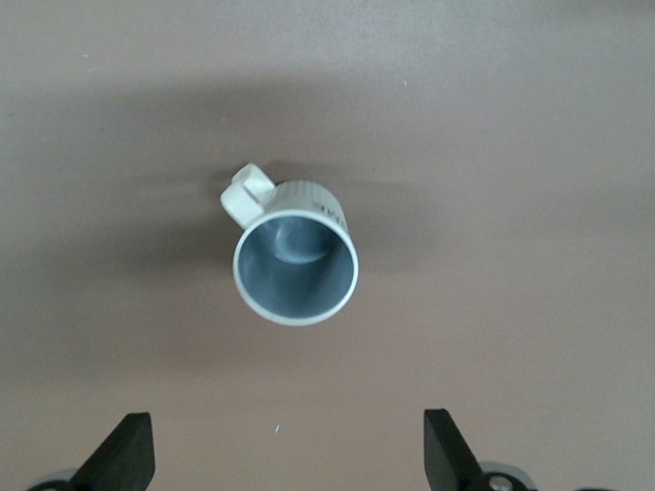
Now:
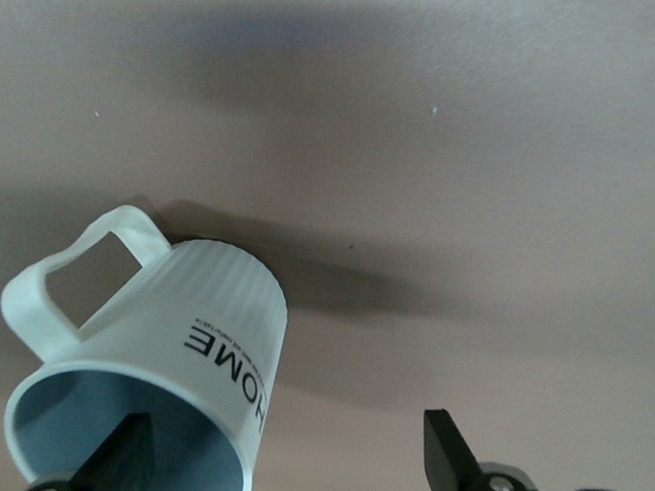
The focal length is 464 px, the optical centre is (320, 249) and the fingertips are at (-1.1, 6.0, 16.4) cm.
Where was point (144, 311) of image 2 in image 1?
[286, 200]
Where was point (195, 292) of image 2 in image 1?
[304, 194]
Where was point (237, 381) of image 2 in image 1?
[339, 223]
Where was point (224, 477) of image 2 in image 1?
[346, 269]
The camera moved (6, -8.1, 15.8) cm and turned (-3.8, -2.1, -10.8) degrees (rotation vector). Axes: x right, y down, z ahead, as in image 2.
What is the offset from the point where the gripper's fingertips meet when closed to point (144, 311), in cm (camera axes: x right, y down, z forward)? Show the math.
Same point in image 1: (286, 200)
Lens distortion: small
Without the rotation = (286, 200) rotated by (3.8, 2.1, 10.8) degrees = (315, 165)
Shift in x = 315 - 144 = 171 px
Pixels from centre = 315 - 320 = -5 px
Depth = (focal length * move right - pixels from centre * move ahead) / shift = (464 * 6 - (-5) * 15.8) / 171 = (2784 - (-79)) / 171 = 2863 / 171 = 16.7 cm
Right of the camera = (x - centre x) * depth / focal length = (144 - 320) * 16.7 / 464 = -6.3 cm
Down from the camera = (y - centre y) * depth / focal length = (311 - 249) * 16.7 / 464 = 2.2 cm
Offset = (right, down, depth) - fingertips = (-6.3, 2.2, 16.7) - (-1.1, 6.0, 16.4) = (-5.2, -3.8, 0.3) cm
Between the fingers? no
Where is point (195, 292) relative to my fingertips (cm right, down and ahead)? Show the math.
Same point in image 1: (304, 194)
Lens distortion: small
Without the rotation = (304, 194) rotated by (3.8, 2.1, 10.8) degrees = (334, 162)
Shift in x = 334 - 195 = 139 px
Pixels from centre = 334 - 320 = 14 px
Depth = (focal length * move right - pixels from centre * move ahead) / shift = (464 * 6 - 14 * 15.8) / 139 = (2784 - 221.2) / 139 = 2562.8 / 139 = 18.4 cm
Right of the camera = (x - centre x) * depth / focal length = (195 - 320) * 18.4 / 464 = -5.0 cm
Down from the camera = (y - centre y) * depth / focal length = (292 - 249) * 18.4 / 464 = 1.7 cm
Offset = (right, down, depth) - fingertips = (-5.0, 1.7, 18.4) - (-1.1, 6.0, 16.4) = (-3.9, -4.3, 2.0) cm
Between the fingers? no
